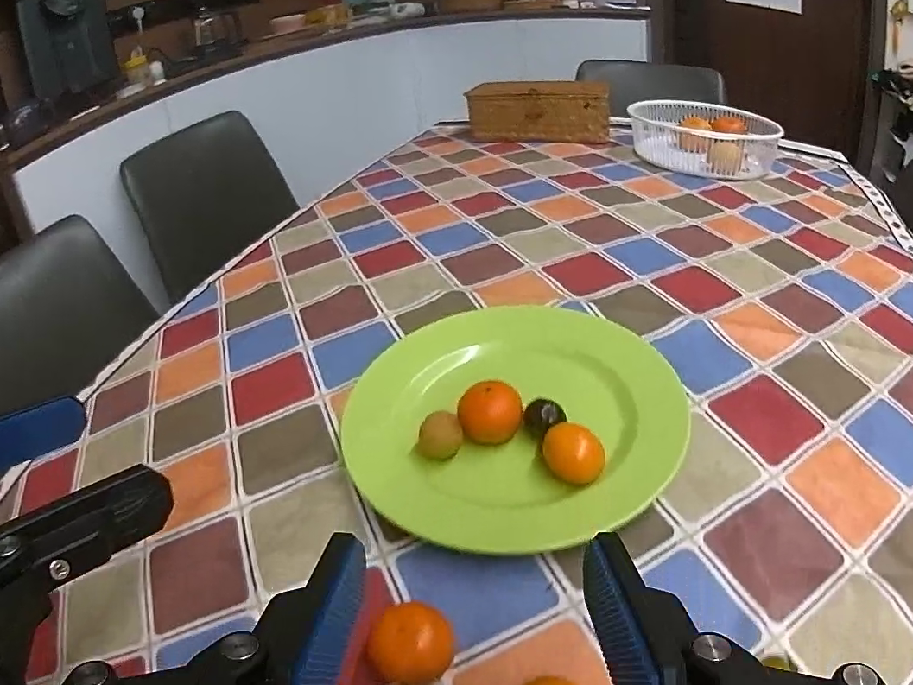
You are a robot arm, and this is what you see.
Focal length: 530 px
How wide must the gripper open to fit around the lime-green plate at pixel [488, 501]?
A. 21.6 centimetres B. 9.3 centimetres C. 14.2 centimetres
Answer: A
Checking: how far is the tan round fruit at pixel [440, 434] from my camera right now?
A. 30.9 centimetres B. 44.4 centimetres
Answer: A
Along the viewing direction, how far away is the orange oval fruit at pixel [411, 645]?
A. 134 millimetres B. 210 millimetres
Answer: B
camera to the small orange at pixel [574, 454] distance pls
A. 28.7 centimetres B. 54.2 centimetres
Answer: A
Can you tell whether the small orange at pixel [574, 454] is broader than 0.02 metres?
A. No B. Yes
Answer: B
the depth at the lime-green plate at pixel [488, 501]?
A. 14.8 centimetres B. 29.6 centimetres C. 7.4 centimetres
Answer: B
